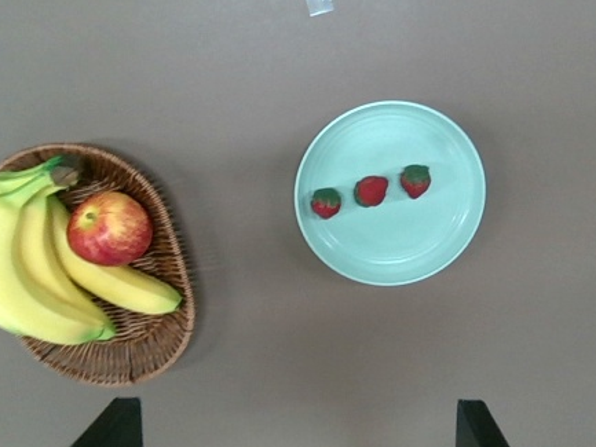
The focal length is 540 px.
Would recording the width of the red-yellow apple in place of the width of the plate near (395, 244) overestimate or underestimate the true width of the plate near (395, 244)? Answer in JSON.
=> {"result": "underestimate"}
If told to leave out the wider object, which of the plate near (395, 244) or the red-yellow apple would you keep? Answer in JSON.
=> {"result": "the red-yellow apple"}
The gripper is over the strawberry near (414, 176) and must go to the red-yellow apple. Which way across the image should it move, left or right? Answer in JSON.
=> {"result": "left"}
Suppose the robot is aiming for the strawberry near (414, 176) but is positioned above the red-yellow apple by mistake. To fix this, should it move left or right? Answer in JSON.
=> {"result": "right"}
